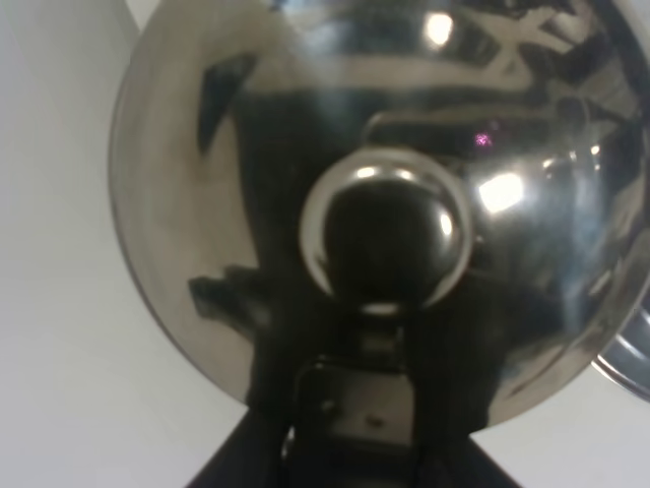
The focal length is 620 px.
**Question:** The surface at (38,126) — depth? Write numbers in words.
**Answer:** thirty centimetres

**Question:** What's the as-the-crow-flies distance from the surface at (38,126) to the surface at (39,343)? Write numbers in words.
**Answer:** ten centimetres

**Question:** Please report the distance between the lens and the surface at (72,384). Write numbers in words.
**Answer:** thirty-two centimetres

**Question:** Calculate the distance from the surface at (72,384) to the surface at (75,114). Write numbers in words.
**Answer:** fourteen centimetres

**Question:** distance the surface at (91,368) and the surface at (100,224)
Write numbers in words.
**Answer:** eight centimetres

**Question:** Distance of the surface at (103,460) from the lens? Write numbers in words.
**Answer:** thirty-three centimetres

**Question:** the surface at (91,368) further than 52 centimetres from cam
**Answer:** no

